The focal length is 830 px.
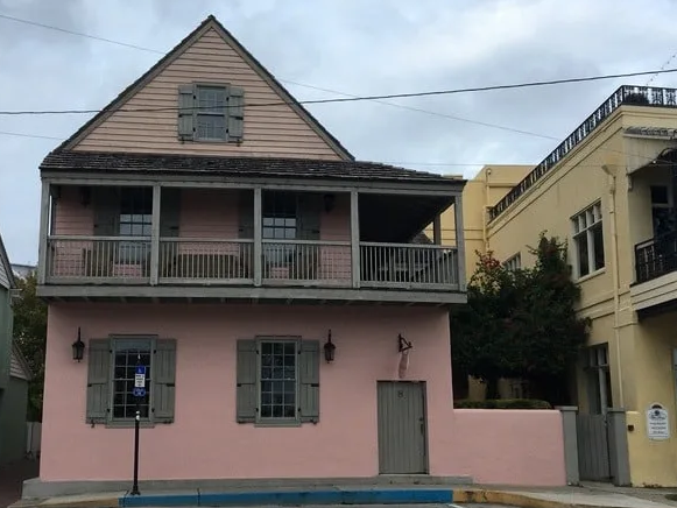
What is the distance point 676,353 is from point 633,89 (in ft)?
19.2

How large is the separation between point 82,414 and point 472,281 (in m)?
11.4

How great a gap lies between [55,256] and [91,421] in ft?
10.6

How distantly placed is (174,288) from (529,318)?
8.90 meters

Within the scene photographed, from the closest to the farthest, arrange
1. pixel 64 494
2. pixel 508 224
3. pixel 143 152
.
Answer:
pixel 64 494
pixel 143 152
pixel 508 224

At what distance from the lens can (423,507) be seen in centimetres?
1442

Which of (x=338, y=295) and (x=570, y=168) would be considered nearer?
(x=338, y=295)

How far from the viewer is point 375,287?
16323 mm

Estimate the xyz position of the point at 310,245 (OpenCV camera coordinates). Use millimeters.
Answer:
(-567, -176, 16872)

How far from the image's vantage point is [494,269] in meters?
22.3

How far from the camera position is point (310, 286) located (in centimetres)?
1605

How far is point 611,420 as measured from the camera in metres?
17.5

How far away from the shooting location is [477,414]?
1703cm

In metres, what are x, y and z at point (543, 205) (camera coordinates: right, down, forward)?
(5.64, -1.33, 23.09)

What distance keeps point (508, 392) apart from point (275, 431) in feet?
31.4

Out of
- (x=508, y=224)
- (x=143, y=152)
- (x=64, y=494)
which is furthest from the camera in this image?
(x=508, y=224)

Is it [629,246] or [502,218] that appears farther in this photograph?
[502,218]

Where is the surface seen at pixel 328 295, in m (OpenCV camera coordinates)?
(-0.20, 0.80, 16.03)

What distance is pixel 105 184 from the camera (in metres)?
15.8

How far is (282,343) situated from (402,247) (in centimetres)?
310

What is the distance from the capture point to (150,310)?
53.6 ft

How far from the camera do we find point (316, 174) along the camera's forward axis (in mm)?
16525

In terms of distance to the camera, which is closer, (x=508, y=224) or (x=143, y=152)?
(x=143, y=152)
